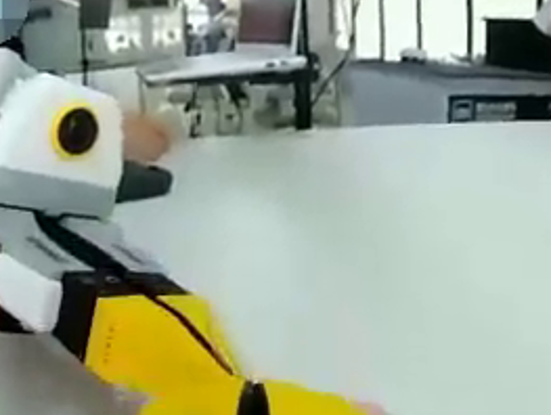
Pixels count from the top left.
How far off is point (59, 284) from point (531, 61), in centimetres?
377.5 cm.
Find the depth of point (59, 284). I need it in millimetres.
152 mm.
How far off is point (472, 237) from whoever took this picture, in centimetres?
38.5 cm.
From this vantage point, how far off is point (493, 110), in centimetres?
228.0 cm.
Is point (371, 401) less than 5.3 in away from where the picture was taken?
No.
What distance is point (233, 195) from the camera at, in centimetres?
49.3 cm.
